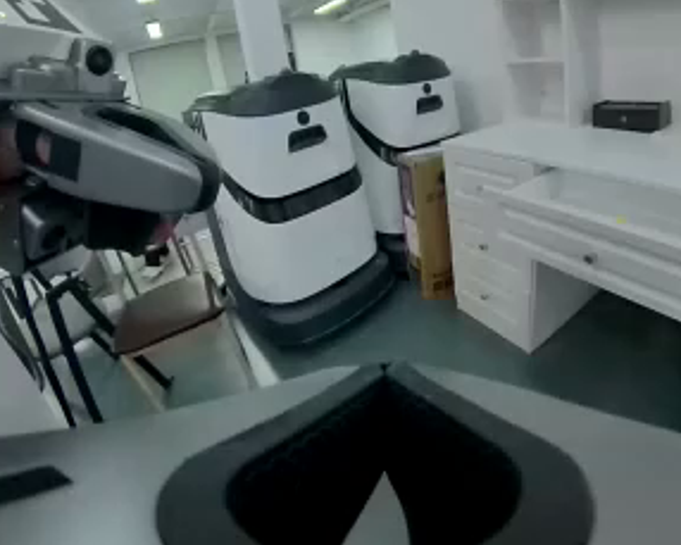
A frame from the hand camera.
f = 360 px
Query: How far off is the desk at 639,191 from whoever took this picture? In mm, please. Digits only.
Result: 630
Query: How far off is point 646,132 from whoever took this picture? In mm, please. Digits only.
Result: 831
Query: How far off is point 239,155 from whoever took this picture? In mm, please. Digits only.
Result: 1188
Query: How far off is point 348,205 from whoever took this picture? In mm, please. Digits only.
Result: 1408
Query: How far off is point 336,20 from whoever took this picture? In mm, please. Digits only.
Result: 4220
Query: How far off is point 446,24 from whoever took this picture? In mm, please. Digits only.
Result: 1565
